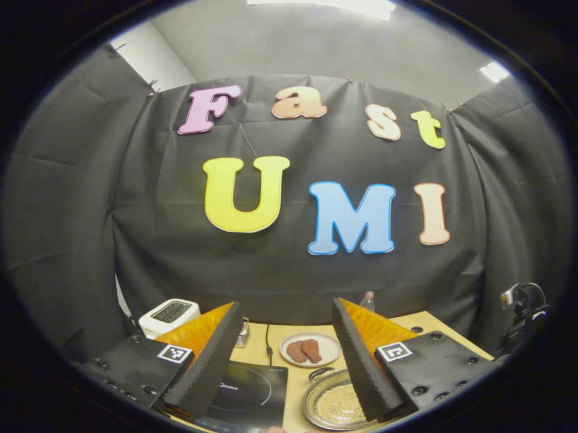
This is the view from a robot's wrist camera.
Find the depth of pixel (377, 162). [cm]
Answer: 68.8 cm
Which one is deeper in the image, pixel (246, 99) or pixel (173, 347)?
Answer: Pixel (246, 99)
Let me know whether pixel (205, 210) is farther from the camera than 100 cm. Write 1 for yes and 0 for no.
Answer: 0
I'm trying to figure out if pixel (149, 126) or pixel (167, 322) is closer to the camera. Which?
Answer: Pixel (167, 322)
